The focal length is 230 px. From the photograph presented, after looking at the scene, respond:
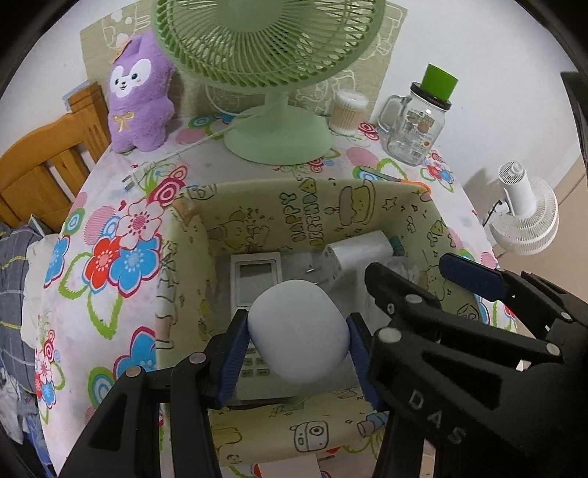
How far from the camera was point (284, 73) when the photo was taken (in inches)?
6.31

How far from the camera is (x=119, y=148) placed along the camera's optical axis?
0.270 metres

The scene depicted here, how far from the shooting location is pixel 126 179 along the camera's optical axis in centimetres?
25.6

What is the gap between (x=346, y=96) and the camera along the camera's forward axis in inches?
11.72

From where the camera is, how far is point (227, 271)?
0.188 meters

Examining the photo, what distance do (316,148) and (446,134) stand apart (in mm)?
405

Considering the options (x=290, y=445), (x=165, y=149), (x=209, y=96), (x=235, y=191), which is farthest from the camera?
(x=209, y=96)

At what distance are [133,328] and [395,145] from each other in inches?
17.55

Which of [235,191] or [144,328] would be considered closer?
[235,191]

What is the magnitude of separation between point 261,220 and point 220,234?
0.035m

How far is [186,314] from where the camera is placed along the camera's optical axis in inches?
4.50

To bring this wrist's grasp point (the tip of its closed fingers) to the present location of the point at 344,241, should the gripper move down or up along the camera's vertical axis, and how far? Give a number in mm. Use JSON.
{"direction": "up", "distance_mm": 47}

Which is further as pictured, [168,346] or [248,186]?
[248,186]

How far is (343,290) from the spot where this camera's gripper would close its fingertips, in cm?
7.2

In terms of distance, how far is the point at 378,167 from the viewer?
0.322 m

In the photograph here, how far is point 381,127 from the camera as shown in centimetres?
35.6

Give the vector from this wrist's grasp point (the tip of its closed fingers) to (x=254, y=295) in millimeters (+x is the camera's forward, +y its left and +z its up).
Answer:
(46, 33, 5)

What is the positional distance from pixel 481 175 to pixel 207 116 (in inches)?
32.48

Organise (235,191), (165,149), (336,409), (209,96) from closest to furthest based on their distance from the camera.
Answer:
(336,409)
(235,191)
(165,149)
(209,96)

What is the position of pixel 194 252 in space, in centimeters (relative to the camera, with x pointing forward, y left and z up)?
(14.1, 6.9, 0.3)

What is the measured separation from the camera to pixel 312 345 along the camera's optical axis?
10.0cm

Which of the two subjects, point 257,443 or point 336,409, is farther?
point 336,409

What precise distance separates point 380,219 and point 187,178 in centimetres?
24.6

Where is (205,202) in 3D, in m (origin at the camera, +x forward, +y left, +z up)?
(0.139, 0.061, 0.037)

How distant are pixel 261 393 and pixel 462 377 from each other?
13.9 cm

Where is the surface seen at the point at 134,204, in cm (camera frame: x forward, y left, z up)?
(23.7, 21.5, 7.0)

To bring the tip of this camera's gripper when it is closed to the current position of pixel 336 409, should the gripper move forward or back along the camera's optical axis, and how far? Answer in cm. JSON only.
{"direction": "back", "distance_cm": 2.7}
